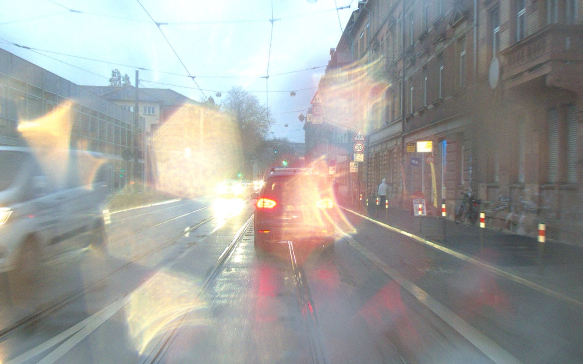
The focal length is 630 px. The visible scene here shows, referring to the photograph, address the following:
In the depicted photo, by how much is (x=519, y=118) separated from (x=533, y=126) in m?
1.94

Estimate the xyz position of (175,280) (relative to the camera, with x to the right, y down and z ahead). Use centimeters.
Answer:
(-176, 142, 958)

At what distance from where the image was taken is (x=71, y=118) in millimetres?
38697

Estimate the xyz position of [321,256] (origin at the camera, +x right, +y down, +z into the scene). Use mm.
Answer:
(621, 1486, 13044)

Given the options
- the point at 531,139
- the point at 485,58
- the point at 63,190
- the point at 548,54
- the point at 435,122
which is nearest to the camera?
the point at 63,190

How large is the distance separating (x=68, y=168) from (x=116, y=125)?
40488mm

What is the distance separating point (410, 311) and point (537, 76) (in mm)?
9620

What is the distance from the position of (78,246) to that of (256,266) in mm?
3635

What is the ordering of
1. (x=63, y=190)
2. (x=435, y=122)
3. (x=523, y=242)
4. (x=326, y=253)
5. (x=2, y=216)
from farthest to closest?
(x=435, y=122)
(x=326, y=253)
(x=523, y=242)
(x=63, y=190)
(x=2, y=216)

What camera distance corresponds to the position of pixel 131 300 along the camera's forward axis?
794 centimetres

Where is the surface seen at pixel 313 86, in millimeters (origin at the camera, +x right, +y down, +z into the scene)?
(1277, -5101, 35138)

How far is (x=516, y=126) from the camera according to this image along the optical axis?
19049mm

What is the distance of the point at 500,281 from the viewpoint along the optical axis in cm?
1067

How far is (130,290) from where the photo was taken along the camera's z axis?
871cm

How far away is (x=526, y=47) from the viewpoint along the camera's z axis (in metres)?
15.9

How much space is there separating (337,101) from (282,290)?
23256mm

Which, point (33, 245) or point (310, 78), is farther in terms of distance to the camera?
point (310, 78)

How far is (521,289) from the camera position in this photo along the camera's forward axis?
10.1m

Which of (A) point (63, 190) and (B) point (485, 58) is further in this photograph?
(B) point (485, 58)

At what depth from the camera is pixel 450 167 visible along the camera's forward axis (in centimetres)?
2559

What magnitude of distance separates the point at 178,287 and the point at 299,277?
439cm

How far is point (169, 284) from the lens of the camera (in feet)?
30.3

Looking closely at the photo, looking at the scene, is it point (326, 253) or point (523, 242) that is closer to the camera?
point (523, 242)
